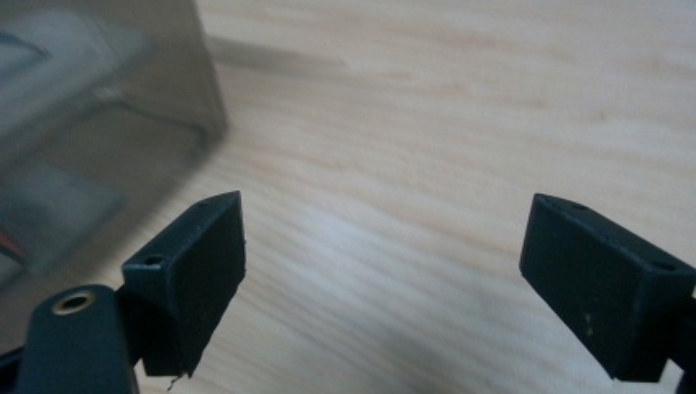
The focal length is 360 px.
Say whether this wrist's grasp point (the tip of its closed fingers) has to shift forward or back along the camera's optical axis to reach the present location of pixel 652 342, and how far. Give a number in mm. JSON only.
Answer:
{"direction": "back", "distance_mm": 49}

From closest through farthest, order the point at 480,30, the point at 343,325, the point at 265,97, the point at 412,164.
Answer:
1. the point at 343,325
2. the point at 412,164
3. the point at 265,97
4. the point at 480,30

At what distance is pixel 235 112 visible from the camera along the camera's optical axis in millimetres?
231

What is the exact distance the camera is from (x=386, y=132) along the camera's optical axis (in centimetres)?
20.7

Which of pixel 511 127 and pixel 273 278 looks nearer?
pixel 273 278

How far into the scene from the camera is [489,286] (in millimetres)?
143

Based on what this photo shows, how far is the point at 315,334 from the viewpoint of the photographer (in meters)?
0.137

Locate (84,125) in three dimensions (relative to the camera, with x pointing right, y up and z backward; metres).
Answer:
(-0.175, 0.047, -0.235)

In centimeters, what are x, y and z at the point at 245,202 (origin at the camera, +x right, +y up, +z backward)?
(-5.2, -0.3, -18.2)

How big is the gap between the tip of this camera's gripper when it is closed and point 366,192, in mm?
67

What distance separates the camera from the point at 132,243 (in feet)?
0.561

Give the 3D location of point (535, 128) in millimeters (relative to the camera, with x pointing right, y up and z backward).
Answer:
(105, 38, -199)

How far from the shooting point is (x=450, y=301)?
141 millimetres

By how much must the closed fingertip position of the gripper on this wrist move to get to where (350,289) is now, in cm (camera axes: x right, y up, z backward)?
(-0.8, -3.2, -3.5)

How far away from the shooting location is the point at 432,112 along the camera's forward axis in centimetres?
21.5

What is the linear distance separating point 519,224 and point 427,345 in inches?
2.78

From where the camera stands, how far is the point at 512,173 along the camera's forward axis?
0.180m

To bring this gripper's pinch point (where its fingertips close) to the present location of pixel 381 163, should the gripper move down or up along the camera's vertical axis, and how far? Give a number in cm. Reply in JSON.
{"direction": "up", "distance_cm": 2.4}

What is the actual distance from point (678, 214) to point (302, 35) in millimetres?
267

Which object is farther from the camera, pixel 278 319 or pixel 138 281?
pixel 278 319

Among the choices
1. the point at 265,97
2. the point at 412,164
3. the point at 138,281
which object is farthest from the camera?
the point at 265,97

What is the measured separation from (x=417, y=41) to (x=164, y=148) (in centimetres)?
19.4

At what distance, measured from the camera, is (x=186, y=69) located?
0.890 feet

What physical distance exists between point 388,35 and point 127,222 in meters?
0.224

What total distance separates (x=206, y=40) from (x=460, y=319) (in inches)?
11.51

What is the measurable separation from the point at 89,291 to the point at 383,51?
24.9 cm

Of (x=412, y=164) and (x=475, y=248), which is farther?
(x=412, y=164)
